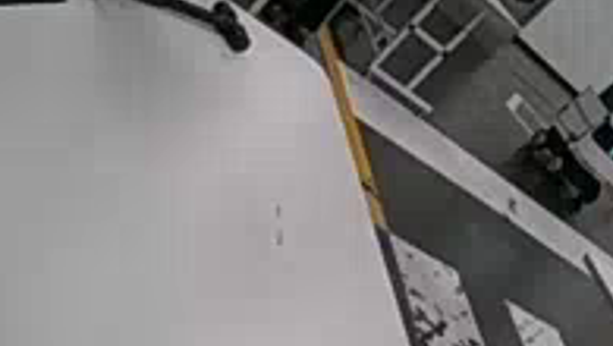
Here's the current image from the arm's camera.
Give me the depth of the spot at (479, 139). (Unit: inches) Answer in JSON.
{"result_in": 183.7}
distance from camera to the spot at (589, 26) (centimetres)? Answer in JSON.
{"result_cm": 834.7}
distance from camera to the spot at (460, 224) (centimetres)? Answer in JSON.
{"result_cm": 322.5}
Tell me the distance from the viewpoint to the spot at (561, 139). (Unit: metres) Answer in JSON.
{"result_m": 5.321}
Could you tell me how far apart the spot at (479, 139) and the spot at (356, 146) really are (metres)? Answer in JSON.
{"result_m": 1.939}
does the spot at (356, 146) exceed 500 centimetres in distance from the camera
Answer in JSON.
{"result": false}
